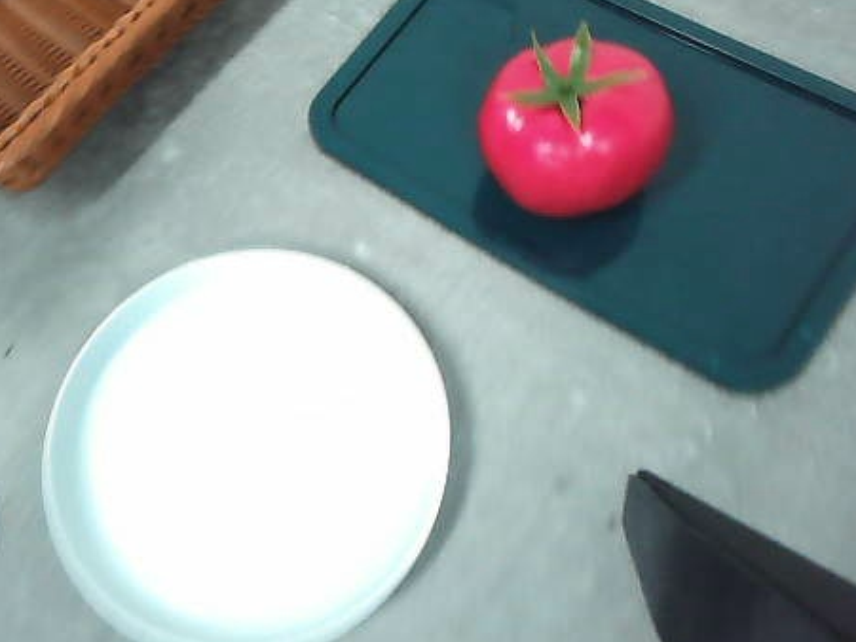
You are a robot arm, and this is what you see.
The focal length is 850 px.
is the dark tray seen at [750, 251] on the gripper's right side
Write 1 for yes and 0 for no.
1
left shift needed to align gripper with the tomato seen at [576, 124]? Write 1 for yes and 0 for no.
0
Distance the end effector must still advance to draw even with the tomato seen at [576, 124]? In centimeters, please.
Something like 26.1 cm.
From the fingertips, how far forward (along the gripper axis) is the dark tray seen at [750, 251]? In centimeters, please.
27.1 cm forward.
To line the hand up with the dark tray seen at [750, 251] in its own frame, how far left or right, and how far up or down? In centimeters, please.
The gripper should go 20.2 cm right and 5.2 cm down.
